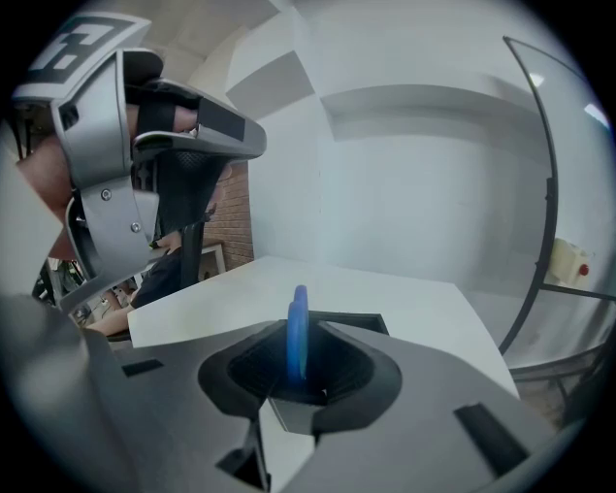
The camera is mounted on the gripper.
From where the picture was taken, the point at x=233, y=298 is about 15 inches away.
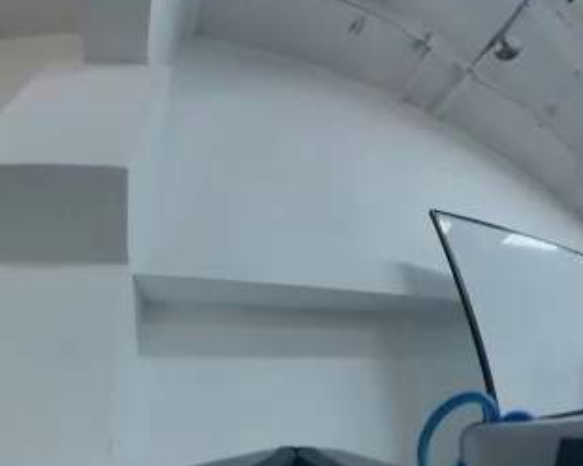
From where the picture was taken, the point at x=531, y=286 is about 32 inches away.
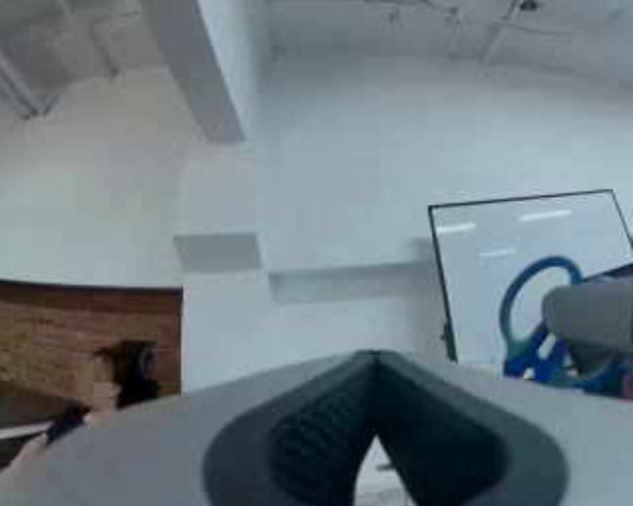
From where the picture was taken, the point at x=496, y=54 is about 72 inches away.
